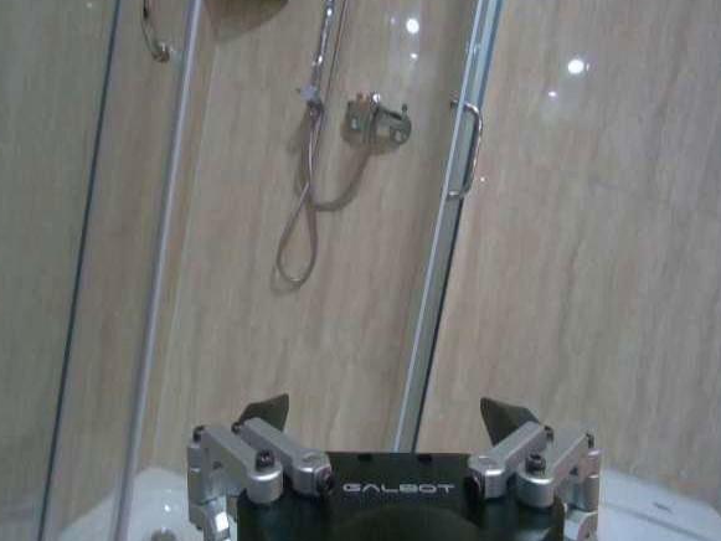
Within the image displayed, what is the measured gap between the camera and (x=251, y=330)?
4.699ft

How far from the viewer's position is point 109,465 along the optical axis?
1276 mm

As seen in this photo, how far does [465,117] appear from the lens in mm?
1027

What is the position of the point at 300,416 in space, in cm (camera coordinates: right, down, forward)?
(-20.7, 38.1, 141.3)

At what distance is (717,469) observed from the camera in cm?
124.7

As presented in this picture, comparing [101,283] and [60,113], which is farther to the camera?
[101,283]

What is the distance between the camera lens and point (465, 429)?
1341 mm

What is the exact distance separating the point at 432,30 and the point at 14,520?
154.2 cm

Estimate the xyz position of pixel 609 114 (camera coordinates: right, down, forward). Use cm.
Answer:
(79.5, -37.2, 127.3)

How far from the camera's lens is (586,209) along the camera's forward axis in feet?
4.224

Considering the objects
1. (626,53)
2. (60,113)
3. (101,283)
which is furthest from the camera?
(626,53)

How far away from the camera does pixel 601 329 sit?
1.285 m

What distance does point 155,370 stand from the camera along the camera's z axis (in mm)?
1396

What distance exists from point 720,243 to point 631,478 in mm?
613

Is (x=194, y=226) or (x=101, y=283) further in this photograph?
(x=194, y=226)

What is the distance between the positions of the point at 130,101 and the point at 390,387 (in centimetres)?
100.1

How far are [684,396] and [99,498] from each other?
1.850 meters

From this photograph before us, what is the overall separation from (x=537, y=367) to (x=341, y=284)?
0.679 metres

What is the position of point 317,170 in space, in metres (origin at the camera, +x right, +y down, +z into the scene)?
(-0.149, -0.260, 1.398)

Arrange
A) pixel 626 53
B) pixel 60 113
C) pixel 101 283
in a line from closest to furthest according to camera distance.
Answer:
pixel 60 113, pixel 101 283, pixel 626 53

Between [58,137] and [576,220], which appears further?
[576,220]

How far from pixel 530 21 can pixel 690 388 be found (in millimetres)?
1011

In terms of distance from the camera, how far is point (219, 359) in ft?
4.752
